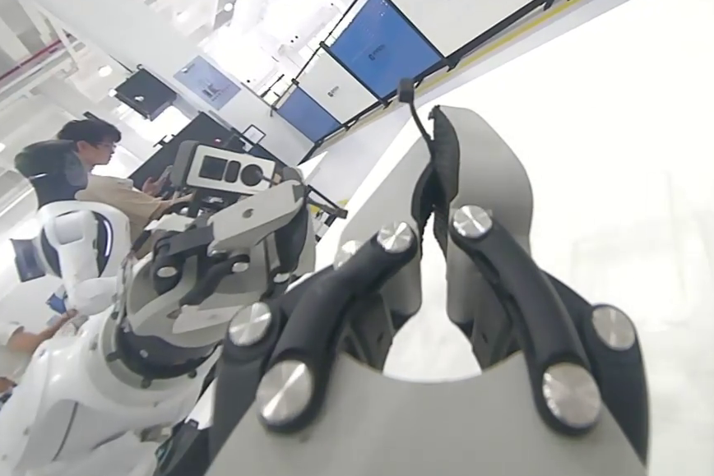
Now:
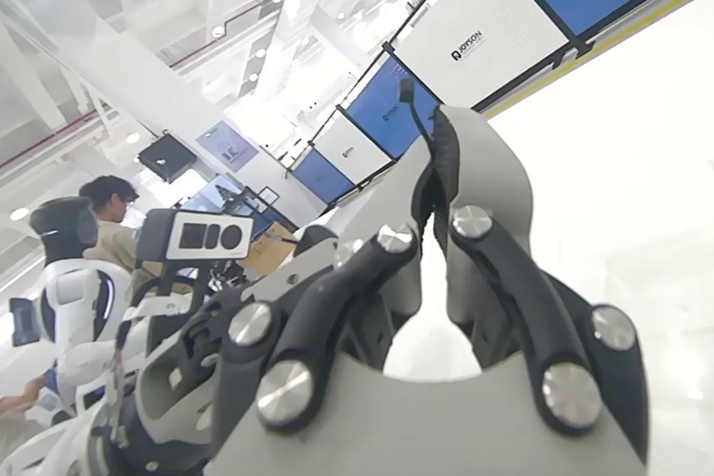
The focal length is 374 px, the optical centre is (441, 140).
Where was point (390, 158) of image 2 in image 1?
[377, 98]
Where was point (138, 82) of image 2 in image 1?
[103, 11]
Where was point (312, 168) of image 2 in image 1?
[298, 106]
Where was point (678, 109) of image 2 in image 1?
[657, 97]
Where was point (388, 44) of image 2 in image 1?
out of view
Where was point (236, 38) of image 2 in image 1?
out of view
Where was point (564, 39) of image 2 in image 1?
out of view
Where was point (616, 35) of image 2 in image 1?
out of view
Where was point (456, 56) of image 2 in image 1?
out of view
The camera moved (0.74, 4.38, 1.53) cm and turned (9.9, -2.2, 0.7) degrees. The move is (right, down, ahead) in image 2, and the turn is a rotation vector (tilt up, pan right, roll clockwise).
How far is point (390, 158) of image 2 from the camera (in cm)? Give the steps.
In image 1: (377, 98)
Lens distortion: small
Without the rotation = (377, 98) rotated by (-9.9, 2.2, -0.7) degrees = (392, 164)
Shift in y = 164 - 158 = 6 px, too small to triangulate
Depth ≈ 397.0 cm
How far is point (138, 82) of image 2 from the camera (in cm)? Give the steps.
In image 1: (103, 11)
Lens distortion: too large to triangulate
Depth ≈ 473.7 cm
